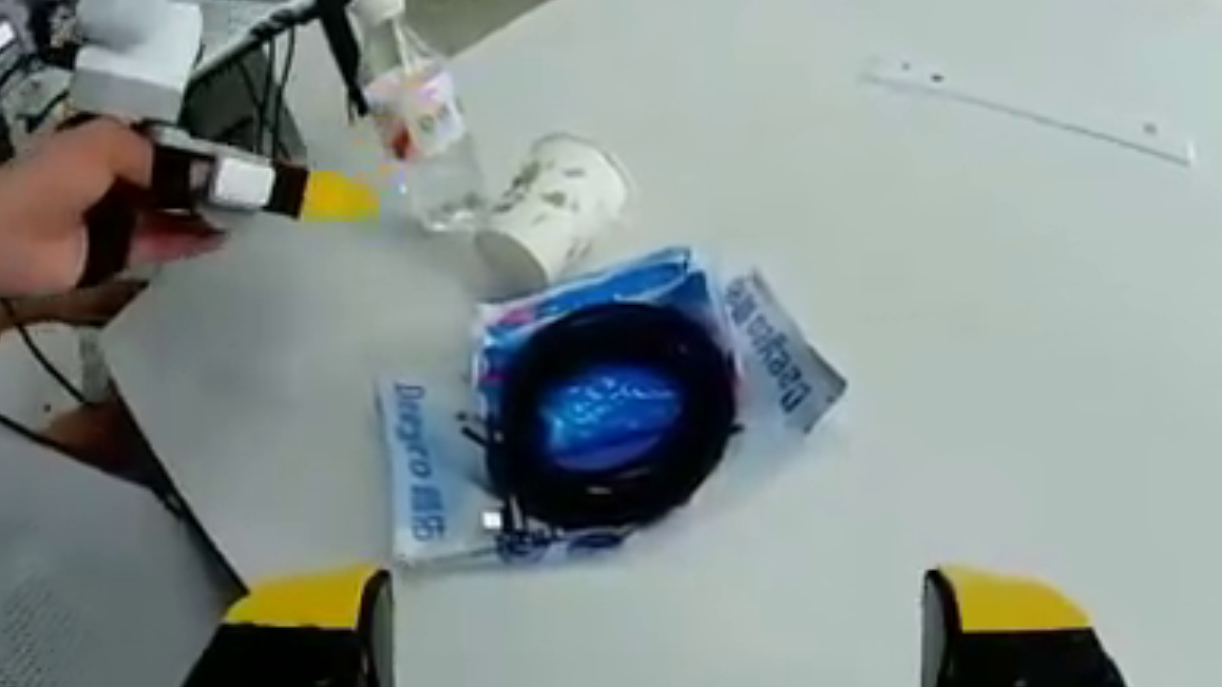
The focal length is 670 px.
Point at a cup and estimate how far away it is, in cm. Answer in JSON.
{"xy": [568, 188], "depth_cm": 37.5}
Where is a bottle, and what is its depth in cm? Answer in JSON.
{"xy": [406, 83], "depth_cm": 38.1}
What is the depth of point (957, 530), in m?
0.241
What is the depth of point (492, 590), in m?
0.256
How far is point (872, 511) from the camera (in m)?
0.257
